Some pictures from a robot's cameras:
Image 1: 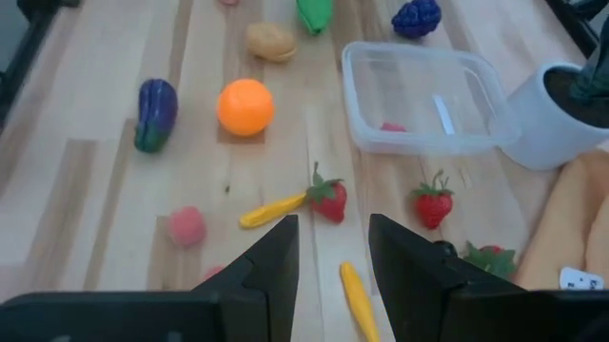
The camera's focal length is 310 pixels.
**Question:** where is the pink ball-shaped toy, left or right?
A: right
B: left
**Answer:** B

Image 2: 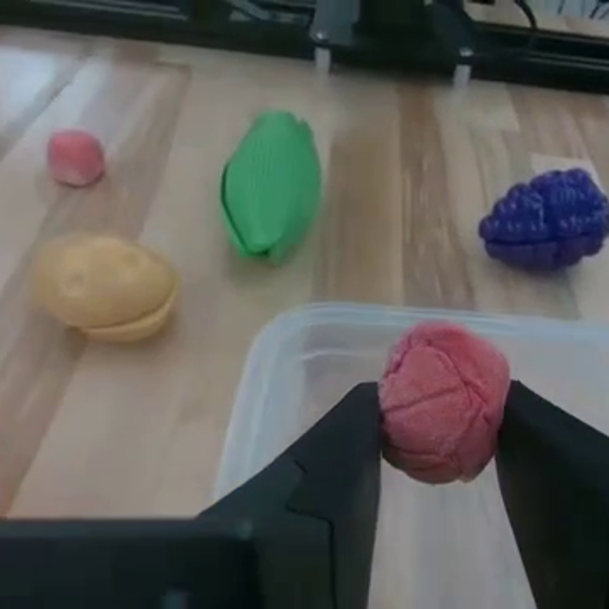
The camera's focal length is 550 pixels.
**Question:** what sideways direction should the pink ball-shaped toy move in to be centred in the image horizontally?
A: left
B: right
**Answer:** A

